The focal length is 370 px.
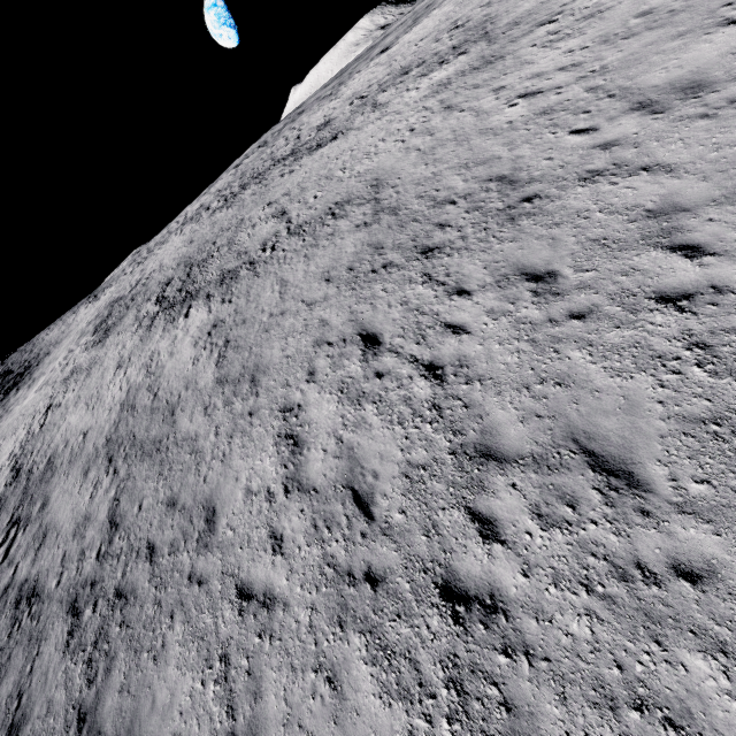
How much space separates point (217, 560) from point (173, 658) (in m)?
1.72

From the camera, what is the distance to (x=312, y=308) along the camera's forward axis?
12.0 metres

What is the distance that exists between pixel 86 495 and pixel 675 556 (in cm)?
1575

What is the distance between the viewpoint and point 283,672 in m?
5.84

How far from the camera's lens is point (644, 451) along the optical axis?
5082 millimetres

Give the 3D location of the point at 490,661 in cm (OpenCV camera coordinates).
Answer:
(155, 371, 465)

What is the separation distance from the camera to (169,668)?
6898mm

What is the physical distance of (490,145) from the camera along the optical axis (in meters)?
11.8

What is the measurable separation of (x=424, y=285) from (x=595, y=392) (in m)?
5.00

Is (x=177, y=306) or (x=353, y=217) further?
(x=177, y=306)

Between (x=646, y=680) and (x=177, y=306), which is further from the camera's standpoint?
(x=177, y=306)

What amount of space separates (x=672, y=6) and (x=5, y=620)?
84.2 feet

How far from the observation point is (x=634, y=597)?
4.32 m

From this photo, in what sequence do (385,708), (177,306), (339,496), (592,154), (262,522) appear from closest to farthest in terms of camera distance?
1. (385,708)
2. (339,496)
3. (262,522)
4. (592,154)
5. (177,306)

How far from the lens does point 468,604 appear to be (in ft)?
16.8

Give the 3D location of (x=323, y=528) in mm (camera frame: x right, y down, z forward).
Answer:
(-841, 3046, 6988)

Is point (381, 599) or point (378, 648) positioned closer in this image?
point (378, 648)

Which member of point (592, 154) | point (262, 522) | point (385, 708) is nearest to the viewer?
point (385, 708)

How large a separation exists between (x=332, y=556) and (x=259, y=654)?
6.36ft

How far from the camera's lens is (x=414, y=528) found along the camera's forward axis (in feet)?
20.1

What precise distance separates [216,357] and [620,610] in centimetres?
1317

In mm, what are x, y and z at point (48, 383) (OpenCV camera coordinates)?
(-25243, 1228, 29109)

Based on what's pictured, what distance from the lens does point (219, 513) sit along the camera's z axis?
870 cm
